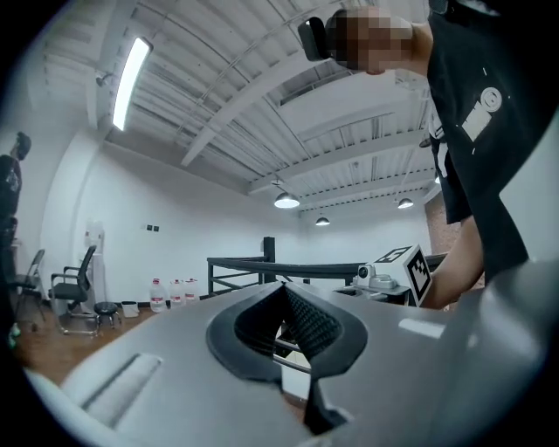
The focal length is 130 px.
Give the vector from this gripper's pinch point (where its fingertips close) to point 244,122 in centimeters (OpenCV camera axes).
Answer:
(-53.6, -156.1, 155.1)

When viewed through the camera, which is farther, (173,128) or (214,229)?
(214,229)

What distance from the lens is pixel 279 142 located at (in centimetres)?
212.4

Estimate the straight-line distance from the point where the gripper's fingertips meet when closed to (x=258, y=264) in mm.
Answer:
856

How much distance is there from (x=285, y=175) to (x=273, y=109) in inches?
57.56

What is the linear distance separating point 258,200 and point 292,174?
4.713 feet

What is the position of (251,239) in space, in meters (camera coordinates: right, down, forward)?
(-0.760, 0.440, 3.370)

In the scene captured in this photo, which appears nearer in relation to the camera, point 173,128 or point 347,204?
point 173,128

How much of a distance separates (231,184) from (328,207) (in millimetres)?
4066

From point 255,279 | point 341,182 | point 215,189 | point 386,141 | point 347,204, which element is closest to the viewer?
point 386,141

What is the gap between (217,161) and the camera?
2.50m

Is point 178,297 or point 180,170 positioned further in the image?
point 180,170

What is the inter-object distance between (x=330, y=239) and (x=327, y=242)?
0.509ft

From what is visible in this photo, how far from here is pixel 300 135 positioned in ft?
5.55

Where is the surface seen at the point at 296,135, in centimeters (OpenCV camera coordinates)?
(27.2, -145.9, 195.6)

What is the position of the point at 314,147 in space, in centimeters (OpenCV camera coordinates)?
(63.4, -141.1, 223.9)

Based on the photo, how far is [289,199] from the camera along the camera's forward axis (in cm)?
234.7

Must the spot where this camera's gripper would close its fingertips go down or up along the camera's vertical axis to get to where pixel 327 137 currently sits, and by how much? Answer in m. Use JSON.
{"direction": "up", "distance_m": 1.528}

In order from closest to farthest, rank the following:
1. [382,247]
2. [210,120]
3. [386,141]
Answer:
[210,120], [386,141], [382,247]

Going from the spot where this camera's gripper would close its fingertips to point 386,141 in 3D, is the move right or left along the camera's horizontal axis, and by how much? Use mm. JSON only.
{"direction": "right", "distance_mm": 1876}

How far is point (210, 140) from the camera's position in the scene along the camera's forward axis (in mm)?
1934

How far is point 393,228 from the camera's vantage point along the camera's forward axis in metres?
4.05

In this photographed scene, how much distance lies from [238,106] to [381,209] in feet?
17.89

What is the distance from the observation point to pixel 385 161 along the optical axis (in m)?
2.47

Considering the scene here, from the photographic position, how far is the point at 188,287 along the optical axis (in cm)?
180.1

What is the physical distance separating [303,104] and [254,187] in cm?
236.2

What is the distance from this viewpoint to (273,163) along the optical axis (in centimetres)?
272.2
